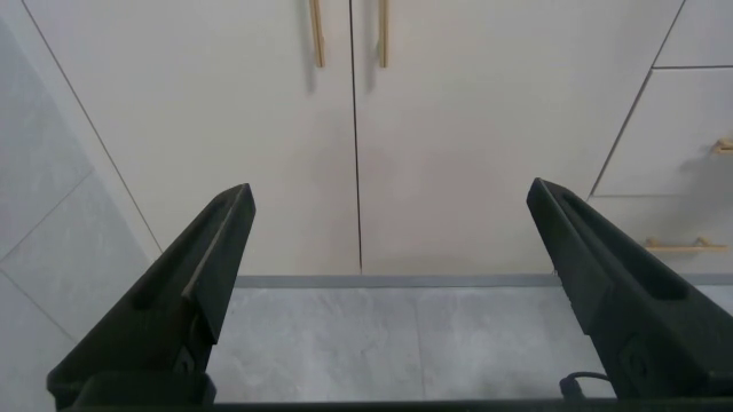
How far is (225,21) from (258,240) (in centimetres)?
39.2

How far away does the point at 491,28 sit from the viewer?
0.461 meters

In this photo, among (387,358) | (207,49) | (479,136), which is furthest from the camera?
(387,358)

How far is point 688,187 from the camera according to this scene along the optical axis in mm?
625

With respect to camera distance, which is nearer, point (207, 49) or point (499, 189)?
point (207, 49)

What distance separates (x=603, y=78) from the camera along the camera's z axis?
0.501 metres

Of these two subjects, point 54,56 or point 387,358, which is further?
point 387,358

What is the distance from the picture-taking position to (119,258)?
663mm

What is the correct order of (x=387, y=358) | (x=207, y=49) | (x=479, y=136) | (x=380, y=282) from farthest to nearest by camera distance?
1. (x=380, y=282)
2. (x=387, y=358)
3. (x=479, y=136)
4. (x=207, y=49)

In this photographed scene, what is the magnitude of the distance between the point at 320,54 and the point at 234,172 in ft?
0.834

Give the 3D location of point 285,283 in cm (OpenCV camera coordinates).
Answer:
(-18.4, 16.6, 87.9)

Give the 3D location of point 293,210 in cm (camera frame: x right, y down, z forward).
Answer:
(-12.5, -0.6, 66.7)

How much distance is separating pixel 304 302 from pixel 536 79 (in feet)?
2.116

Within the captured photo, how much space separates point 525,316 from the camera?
2.712 feet

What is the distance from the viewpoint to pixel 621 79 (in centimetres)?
50.2

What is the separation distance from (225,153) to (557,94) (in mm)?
503

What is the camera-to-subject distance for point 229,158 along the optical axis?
59.6 cm

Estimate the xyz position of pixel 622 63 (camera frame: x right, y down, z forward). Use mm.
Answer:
(345, -200, 487)

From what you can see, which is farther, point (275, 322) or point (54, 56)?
point (275, 322)

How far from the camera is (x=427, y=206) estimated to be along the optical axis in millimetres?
660

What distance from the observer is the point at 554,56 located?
0.483 meters

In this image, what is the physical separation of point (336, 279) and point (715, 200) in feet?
2.439

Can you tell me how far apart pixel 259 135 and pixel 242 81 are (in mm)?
85
